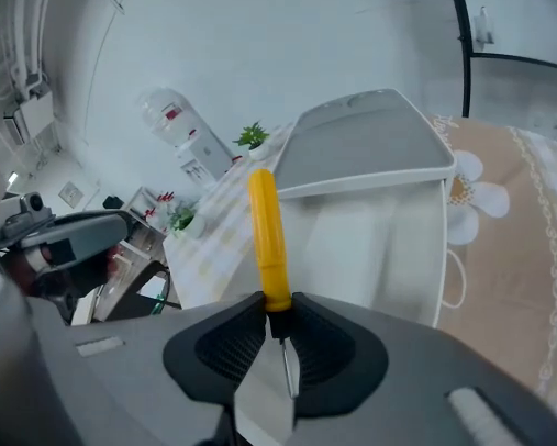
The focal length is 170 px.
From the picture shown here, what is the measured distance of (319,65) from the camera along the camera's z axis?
62.2cm

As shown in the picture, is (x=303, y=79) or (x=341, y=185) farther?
(x=303, y=79)

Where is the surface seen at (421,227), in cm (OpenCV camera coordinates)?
(13.4, 0.6, 12.7)

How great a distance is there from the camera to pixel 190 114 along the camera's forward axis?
3.277ft

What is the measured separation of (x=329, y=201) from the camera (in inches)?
8.22

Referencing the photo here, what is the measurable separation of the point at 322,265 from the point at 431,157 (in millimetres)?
148

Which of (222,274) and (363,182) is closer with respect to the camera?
(363,182)

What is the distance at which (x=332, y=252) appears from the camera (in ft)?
0.59

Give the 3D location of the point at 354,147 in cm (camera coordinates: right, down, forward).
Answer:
(8.0, -7.9, 15.5)

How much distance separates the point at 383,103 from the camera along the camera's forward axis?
18.2 centimetres

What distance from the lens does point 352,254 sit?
0.17 m

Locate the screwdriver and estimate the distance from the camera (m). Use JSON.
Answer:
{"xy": [265, 234], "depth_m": 0.108}

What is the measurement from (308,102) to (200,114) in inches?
31.04

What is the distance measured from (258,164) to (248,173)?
0.04 metres

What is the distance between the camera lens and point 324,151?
0.18 m

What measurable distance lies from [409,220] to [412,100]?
3.191ft

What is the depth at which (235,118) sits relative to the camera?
100.4 cm

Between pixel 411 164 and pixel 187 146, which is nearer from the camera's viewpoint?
pixel 411 164
